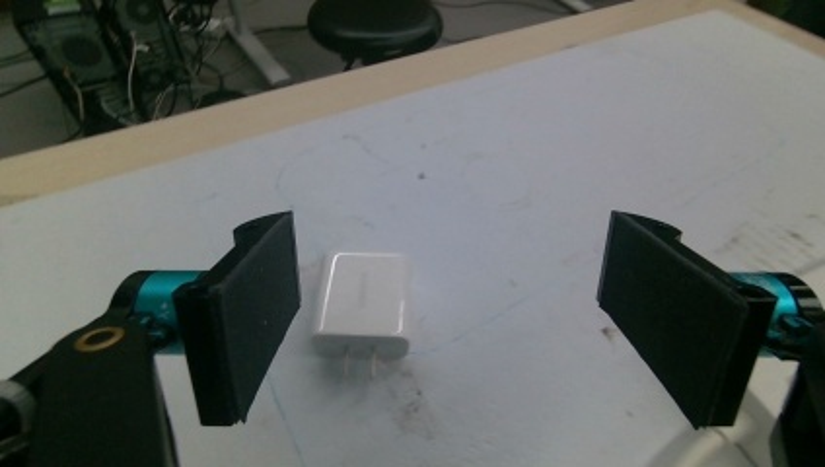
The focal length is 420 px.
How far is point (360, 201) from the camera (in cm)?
28.2
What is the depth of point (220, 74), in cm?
147.0
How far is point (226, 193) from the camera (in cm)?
27.7
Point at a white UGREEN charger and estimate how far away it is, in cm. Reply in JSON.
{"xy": [362, 318], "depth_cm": 19.9}
